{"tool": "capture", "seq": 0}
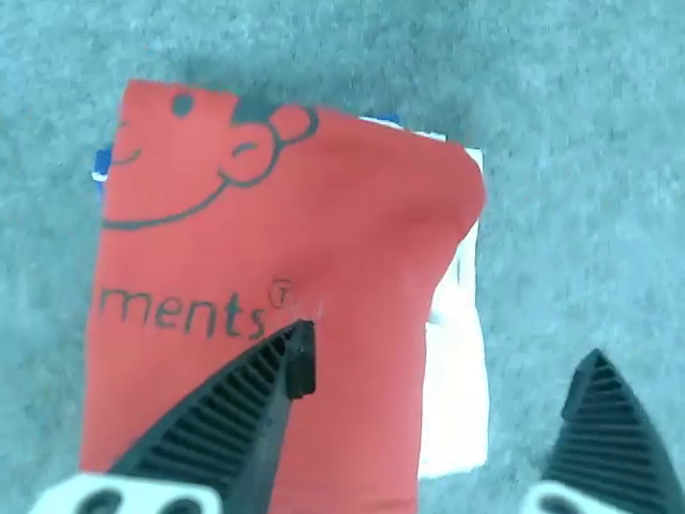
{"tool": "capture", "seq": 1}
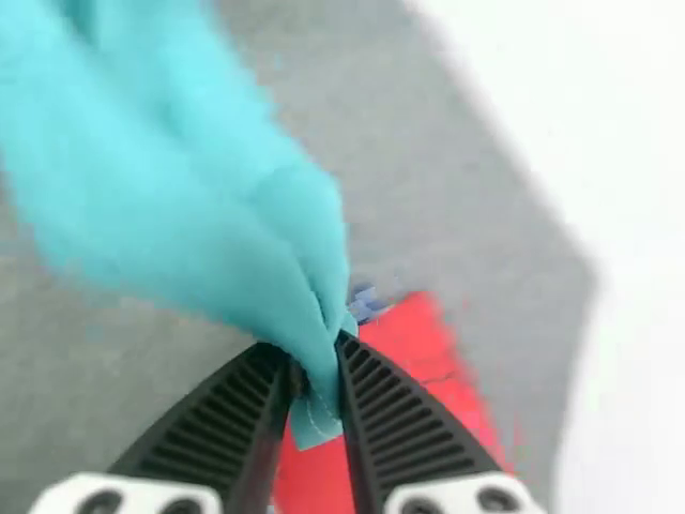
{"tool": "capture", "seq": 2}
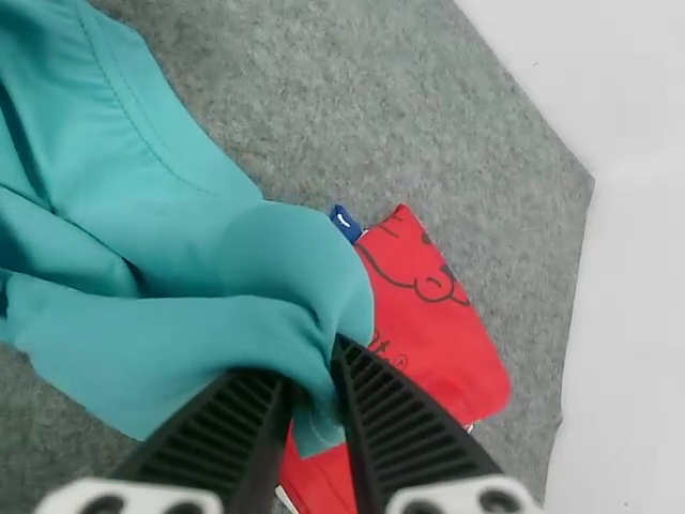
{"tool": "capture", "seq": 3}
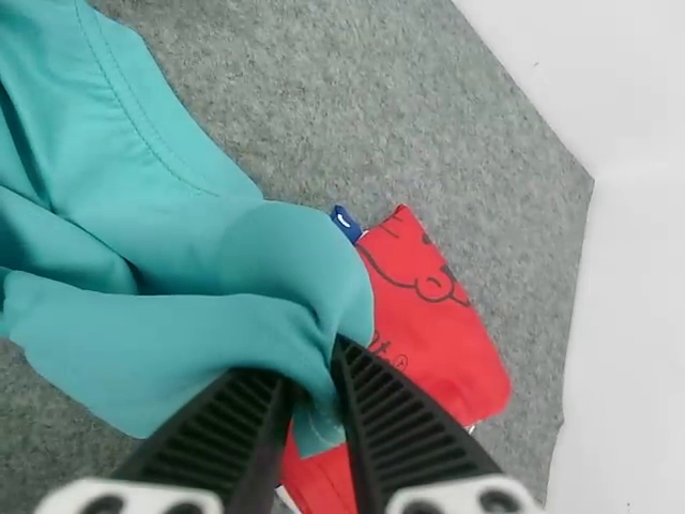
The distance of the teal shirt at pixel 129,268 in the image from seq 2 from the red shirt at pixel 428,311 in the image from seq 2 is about 0.18m.
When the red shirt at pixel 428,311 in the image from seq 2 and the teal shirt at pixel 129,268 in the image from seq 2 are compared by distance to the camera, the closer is the teal shirt.
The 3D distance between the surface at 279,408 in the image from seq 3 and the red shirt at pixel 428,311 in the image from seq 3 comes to 0.21m.
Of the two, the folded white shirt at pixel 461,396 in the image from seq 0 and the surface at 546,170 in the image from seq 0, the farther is the surface at 546,170 in the image from seq 0.
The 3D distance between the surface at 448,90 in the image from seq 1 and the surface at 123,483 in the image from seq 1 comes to 0.46m.
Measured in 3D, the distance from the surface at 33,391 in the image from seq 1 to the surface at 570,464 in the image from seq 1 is 0.51m.
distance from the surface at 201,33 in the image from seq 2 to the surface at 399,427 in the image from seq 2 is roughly 0.27m
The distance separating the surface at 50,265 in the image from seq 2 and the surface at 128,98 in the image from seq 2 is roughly 0.08m.
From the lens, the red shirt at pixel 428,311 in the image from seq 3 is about 0.30m away.
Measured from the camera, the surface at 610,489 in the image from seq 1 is 0.48m away.
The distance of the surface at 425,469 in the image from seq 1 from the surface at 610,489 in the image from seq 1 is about 0.50m.
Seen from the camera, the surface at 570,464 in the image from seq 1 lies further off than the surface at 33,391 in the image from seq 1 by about 0.29m.
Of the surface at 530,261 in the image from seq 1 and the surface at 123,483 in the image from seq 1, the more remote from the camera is the surface at 530,261 in the image from seq 1.
